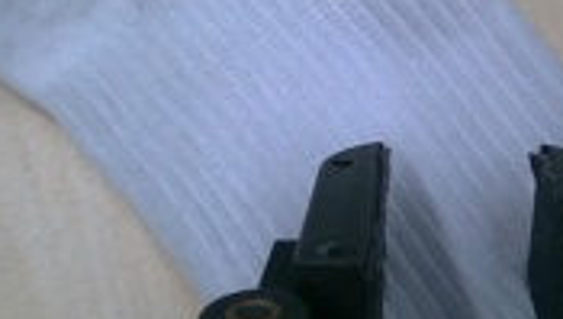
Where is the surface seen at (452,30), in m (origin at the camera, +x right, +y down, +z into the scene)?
(0.031, -0.023, 0.122)

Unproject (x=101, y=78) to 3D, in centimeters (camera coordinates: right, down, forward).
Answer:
(-3.1, -1.4, 12.8)

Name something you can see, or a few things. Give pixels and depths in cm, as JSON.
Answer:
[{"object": "sock", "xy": [242, 8], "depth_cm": 13.0}]

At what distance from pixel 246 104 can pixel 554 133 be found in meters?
0.053

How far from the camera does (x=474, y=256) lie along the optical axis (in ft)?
0.308

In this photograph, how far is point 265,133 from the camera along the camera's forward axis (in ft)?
0.398

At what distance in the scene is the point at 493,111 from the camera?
116 millimetres

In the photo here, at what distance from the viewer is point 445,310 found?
0.092 meters

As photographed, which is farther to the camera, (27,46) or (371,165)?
(27,46)

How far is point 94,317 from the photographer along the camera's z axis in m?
0.114

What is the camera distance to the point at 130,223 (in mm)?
119

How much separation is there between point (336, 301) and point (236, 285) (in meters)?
0.046

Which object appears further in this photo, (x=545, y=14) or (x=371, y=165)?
(x=545, y=14)

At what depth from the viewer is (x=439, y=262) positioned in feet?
0.309

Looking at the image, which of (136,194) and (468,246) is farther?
(136,194)

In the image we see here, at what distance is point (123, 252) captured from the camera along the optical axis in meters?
0.117
